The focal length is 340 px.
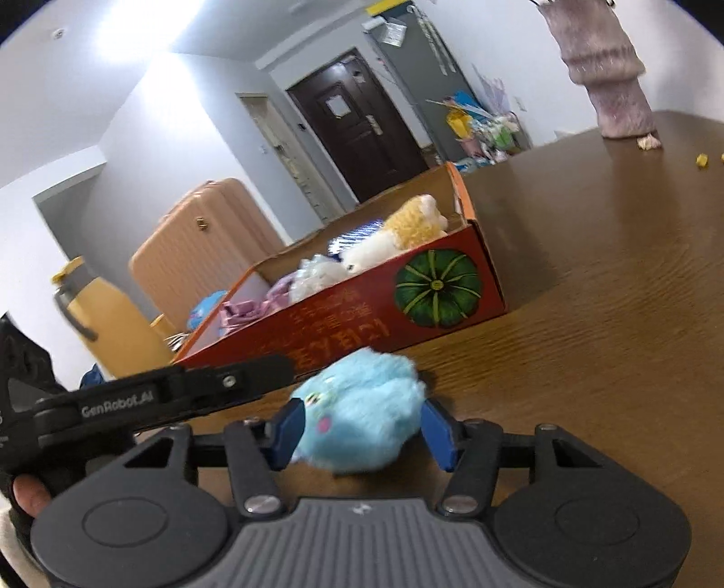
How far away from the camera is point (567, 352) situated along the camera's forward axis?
0.165m

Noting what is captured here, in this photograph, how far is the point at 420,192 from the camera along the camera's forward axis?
0.389m

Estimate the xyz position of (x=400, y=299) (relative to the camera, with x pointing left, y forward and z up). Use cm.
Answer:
(-2.4, 22.4, 1.8)

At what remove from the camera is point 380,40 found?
2.103m

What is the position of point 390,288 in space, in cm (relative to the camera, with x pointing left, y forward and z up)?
(-1.8, 22.0, 2.5)

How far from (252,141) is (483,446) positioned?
3.461m

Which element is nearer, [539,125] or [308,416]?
[308,416]

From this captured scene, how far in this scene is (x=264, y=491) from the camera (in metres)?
0.060

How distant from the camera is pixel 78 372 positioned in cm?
193.6

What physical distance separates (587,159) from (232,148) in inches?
114.68

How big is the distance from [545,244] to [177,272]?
64.0 cm

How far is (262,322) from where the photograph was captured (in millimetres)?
255

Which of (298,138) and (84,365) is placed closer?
(84,365)

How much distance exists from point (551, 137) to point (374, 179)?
11.931 feet

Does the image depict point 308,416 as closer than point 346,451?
No

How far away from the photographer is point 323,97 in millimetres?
3899

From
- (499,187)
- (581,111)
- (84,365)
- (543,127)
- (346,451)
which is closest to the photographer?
(346,451)

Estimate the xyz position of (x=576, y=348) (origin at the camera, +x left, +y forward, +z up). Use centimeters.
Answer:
(-12.0, 16.3, -1.2)

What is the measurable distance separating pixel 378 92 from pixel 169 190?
3.020m

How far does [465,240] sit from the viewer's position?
191 mm

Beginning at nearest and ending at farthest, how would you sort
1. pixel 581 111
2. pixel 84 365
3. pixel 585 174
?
pixel 585 174 → pixel 581 111 → pixel 84 365

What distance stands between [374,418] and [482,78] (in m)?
2.493

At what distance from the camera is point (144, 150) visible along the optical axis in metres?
2.446
